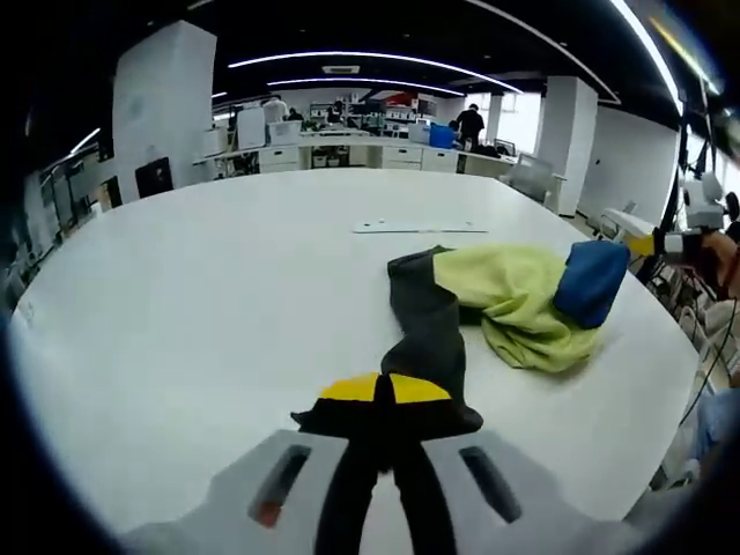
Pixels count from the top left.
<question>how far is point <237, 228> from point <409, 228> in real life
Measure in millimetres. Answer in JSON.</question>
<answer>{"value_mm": 365}</answer>
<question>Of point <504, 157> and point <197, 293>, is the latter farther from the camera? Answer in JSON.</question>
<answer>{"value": false}</answer>
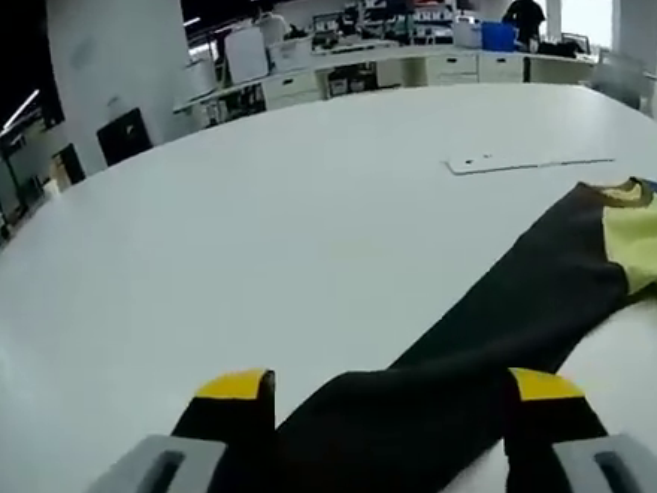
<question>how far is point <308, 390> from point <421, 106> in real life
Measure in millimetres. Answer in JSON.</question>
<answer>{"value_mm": 668}</answer>
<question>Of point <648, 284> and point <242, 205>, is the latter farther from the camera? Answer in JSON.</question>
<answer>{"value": true}</answer>
